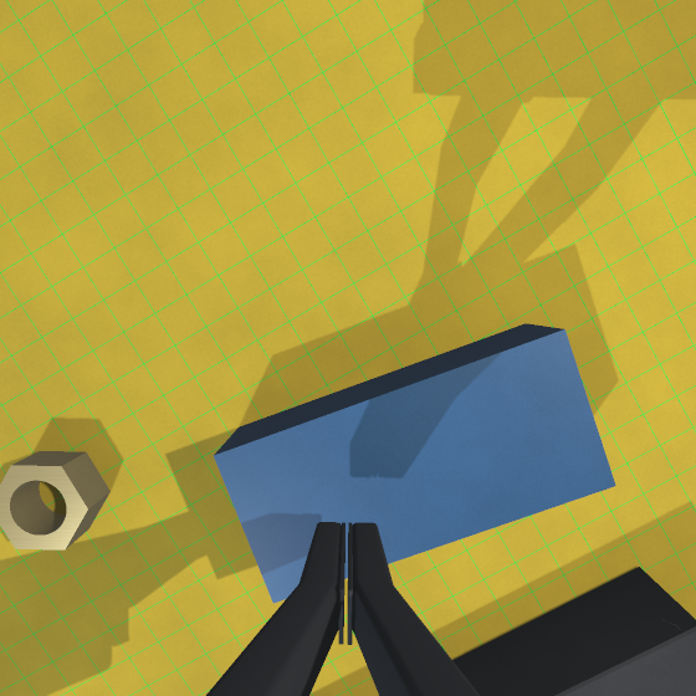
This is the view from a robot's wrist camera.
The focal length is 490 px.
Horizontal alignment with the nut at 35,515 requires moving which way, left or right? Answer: left
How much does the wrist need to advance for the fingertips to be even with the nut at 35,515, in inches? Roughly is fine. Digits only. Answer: 2
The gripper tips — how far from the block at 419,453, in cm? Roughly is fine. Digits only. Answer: 4
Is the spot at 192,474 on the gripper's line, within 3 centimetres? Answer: no
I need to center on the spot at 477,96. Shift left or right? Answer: right
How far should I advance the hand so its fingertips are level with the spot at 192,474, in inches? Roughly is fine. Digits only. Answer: 2
